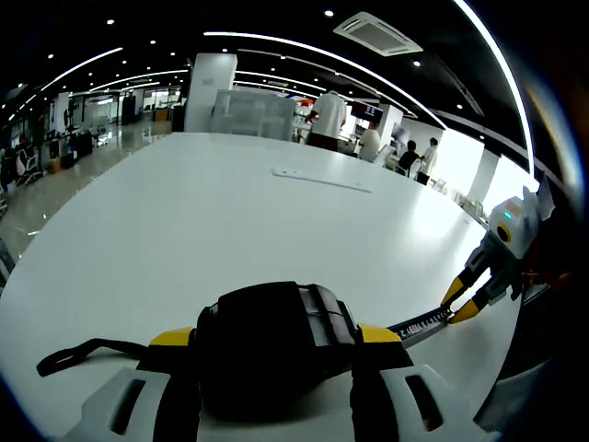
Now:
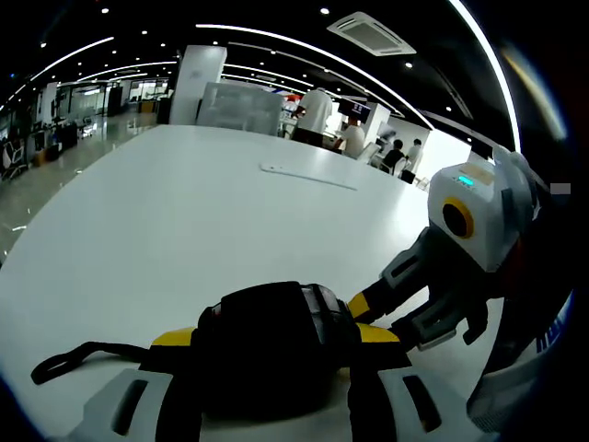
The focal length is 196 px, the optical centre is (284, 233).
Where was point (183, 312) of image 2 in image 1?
[190, 314]
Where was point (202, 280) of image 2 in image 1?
[211, 283]
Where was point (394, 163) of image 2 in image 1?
[409, 165]
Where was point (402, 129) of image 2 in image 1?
[416, 129]
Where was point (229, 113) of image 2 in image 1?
[242, 120]
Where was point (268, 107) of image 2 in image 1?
[281, 112]
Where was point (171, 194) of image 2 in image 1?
[183, 200]
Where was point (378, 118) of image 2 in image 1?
[391, 119]
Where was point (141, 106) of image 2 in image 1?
[155, 114]
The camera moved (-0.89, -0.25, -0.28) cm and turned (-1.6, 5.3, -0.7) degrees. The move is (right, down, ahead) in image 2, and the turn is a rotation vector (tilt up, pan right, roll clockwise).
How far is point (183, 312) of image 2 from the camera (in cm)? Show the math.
Same point in image 1: (190, 314)
Lens distortion: too large to triangulate
Estimated depth ≈ 13.6 cm
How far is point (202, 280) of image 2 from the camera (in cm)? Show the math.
Same point in image 1: (211, 283)
Lens distortion: too large to triangulate
Estimated depth ≈ 16.7 cm
